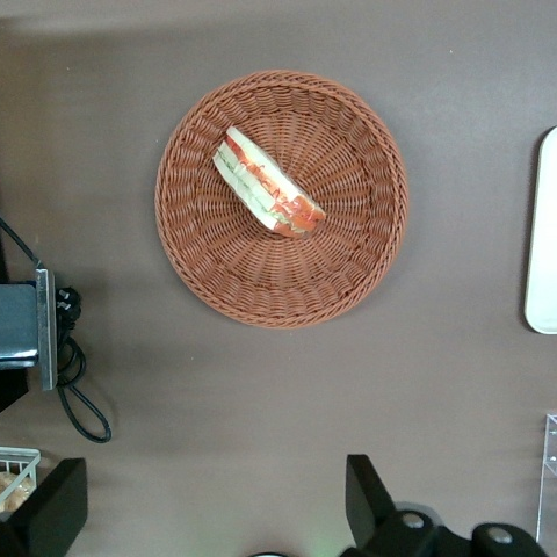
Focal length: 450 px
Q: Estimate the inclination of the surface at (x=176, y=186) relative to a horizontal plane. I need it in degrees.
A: 55 degrees
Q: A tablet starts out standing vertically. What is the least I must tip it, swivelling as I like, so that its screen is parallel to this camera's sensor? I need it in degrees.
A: 78 degrees
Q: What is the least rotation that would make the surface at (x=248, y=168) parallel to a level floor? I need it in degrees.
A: 46 degrees
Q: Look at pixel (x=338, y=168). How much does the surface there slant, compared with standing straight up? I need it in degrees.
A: 88 degrees
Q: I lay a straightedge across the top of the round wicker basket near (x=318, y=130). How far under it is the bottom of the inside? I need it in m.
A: 0.044 meters
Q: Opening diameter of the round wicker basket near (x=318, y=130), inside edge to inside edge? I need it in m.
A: 0.275 meters
